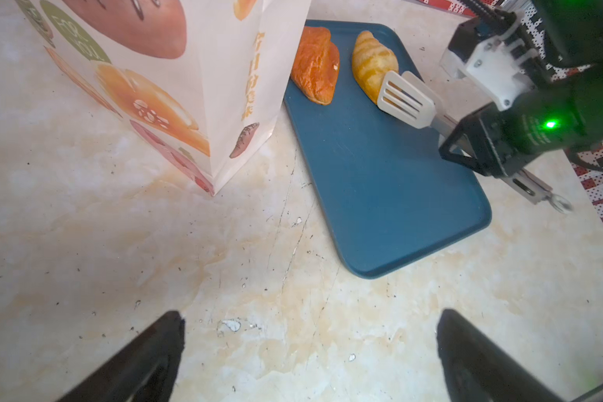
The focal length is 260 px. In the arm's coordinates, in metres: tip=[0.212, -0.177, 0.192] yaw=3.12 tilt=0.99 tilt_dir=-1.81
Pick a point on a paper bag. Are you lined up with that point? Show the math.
Paper bag: at (168, 28)
Spot straight below the gripper: (246, 326)
Gap right in the image ~ -0.067 m
Gap up in the image ~ 0.106 m
Image right, in the arm's axes = (cos(yaw), sin(yaw)) = (cos(3.12), sin(3.12)) = (-1.000, 0.022)
Image up, in the arm's axes = (-sin(yaw), cos(yaw)) = (-0.022, -1.000)
Move = gap right * image right + gap up * image up = -0.067 * (-1.000, 0.022) + 0.106 * (-0.022, -1.000) = (0.065, -0.107) m
Goal = tip + move = (0.212, -0.177) + (0.065, -0.107) = (0.277, -0.284) m
Distance to move = sqrt(0.065**2 + (-0.107)**2) = 0.125 m
Lined up (within 0.02 m)? 0.125 >= 0.02, so no
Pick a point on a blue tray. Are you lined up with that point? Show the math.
Blue tray: at (404, 203)
Spot straight below the gripper: (246, 326)
Gap right in the image ~ 0.196 m
Gap up in the image ~ 0.139 m
Image right, in the arm's axes = (cos(yaw), sin(yaw)) = (cos(3.12), sin(3.12)) = (-1.000, 0.022)
Image up, in the arm's axes = (-sin(yaw), cos(yaw)) = (-0.022, -1.000)
Move = gap right * image right + gap up * image up = 0.196 * (-1.000, 0.022) + 0.139 * (-0.022, -1.000) = (-0.199, -0.135) m
Goal = tip + move = (0.212, -0.177) + (-0.199, -0.135) = (0.013, -0.312) m
Distance to move = sqrt((-0.199)**2 + (-0.135)**2) = 0.240 m
Lined up (within 0.02 m)? 0.240 >= 0.02, so no
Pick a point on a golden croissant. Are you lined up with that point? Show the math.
Golden croissant: at (373, 59)
Spot straight below the gripper: (246, 326)
Gap right in the image ~ 0.144 m
Gap up in the image ~ 0.330 m
Image right, in the arm's axes = (cos(yaw), sin(yaw)) = (cos(3.12), sin(3.12)) = (-1.000, 0.022)
Image up, in the arm's axes = (-sin(yaw), cos(yaw)) = (-0.022, -1.000)
Move = gap right * image right + gap up * image up = 0.144 * (-1.000, 0.022) + 0.330 * (-0.022, -1.000) = (-0.151, -0.327) m
Goal = tip + move = (0.212, -0.177) + (-0.151, -0.327) = (0.061, -0.504) m
Distance to move = sqrt((-0.151)**2 + (-0.327)**2) = 0.360 m
Lined up (within 0.02 m)? 0.360 >= 0.02, so no
